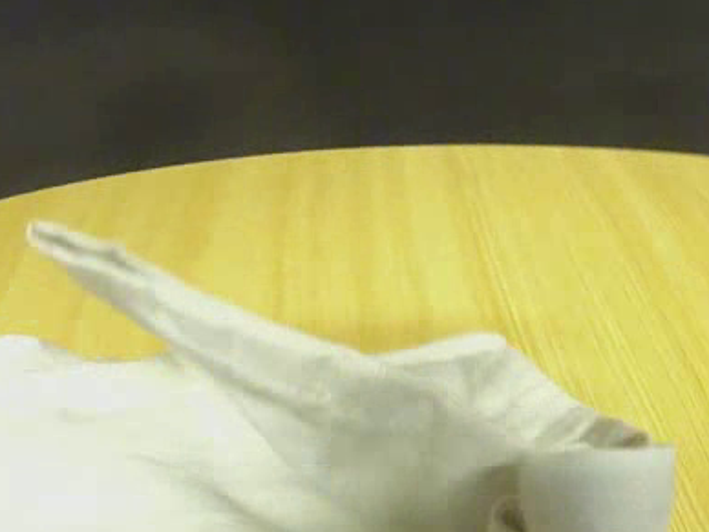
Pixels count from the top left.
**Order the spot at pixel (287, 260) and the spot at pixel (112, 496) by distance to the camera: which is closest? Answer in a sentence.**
The spot at pixel (112, 496) is closer.

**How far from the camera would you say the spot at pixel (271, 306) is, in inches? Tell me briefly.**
Roughly 14.7 inches.

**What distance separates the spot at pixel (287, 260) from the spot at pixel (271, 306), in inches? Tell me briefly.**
Around 1.8 inches.

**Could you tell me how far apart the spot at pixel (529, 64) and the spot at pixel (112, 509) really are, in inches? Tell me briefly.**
Estimated: 18.8 inches.

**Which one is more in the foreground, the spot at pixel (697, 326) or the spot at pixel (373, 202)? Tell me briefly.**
the spot at pixel (697, 326)

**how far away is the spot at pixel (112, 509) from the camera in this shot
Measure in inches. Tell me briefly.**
About 9.1 inches from the camera.

